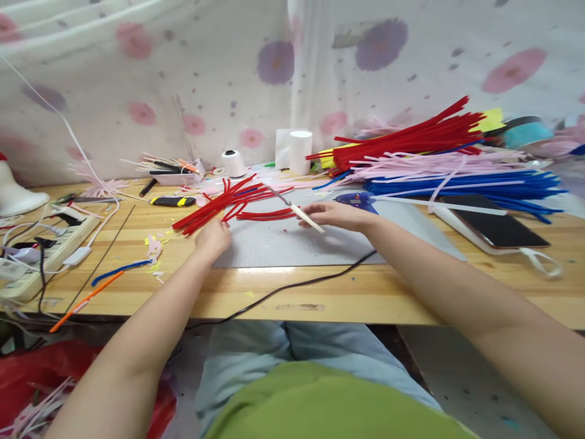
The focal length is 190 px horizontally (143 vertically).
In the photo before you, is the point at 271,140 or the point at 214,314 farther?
the point at 271,140

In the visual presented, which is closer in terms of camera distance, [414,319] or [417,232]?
[414,319]

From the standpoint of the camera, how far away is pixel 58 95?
38.7cm

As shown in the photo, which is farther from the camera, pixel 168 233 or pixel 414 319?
pixel 168 233

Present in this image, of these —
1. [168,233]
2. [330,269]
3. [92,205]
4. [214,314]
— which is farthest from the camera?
[92,205]

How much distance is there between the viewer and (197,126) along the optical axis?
1.713 feet

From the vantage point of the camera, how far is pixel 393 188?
514 millimetres

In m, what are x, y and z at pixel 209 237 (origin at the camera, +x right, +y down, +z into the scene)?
(-0.151, 0.044, 0.327)

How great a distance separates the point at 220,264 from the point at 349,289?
24.1 cm

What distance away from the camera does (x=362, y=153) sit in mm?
534

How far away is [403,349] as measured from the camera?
0.498 m

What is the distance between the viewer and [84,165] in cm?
48.6

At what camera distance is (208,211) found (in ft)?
1.540

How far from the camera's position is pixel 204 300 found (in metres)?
0.315

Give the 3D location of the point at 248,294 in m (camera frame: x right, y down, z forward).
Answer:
(-0.078, 0.172, 0.327)

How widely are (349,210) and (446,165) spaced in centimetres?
36.0

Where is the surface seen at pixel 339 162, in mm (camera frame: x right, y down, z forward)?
(117, -200, 548)

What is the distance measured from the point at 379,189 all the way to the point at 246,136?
42.2cm

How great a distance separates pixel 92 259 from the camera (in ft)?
1.213

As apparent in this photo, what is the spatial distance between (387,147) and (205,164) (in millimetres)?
543

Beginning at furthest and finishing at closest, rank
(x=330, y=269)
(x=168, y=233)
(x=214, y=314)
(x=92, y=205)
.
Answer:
(x=92, y=205), (x=168, y=233), (x=330, y=269), (x=214, y=314)

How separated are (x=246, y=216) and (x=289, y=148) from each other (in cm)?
31.8

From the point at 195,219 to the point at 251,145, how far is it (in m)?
0.368
